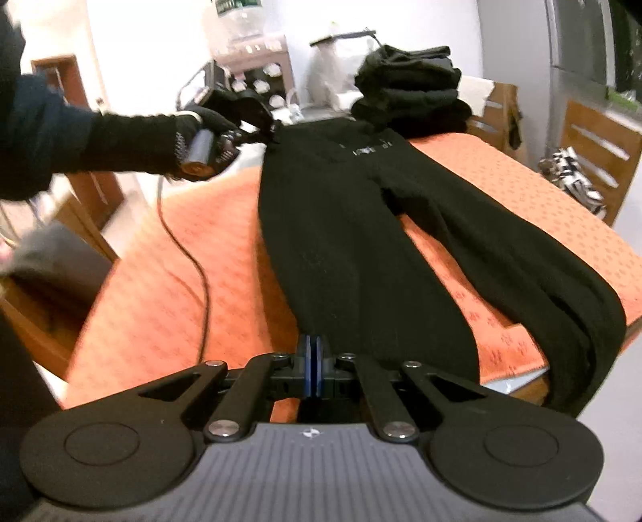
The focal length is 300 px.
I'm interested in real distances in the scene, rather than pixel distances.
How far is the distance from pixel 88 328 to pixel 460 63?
1.736m

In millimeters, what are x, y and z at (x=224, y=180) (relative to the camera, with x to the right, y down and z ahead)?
(-191, -191, 591)

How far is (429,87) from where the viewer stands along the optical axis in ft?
1.883

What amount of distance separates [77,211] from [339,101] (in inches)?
32.99

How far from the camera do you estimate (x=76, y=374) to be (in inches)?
9.46

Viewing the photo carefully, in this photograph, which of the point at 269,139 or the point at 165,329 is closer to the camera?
the point at 165,329

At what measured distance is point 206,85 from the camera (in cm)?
32.6

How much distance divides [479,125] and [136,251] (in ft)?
4.469

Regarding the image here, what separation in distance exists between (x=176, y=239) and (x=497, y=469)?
1.534ft

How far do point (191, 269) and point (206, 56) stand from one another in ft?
3.699

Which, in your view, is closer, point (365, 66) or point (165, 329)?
point (165, 329)

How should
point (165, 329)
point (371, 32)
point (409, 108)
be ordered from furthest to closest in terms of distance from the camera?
point (371, 32) → point (409, 108) → point (165, 329)

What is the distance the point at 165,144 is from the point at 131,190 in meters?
3.809

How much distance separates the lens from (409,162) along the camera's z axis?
18.24 inches

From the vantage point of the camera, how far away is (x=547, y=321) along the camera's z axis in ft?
0.634

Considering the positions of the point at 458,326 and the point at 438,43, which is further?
the point at 438,43

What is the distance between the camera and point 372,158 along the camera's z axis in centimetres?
48.5

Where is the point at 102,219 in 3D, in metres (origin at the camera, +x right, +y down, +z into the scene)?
(-2.454, -0.594, 2.793)

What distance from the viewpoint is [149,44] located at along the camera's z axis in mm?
855

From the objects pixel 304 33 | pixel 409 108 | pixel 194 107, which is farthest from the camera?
pixel 304 33

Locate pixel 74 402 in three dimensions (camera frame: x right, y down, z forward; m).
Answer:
(-0.252, 0.137, 0.213)

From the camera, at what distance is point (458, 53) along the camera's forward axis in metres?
1.074

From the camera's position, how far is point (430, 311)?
0.718 feet
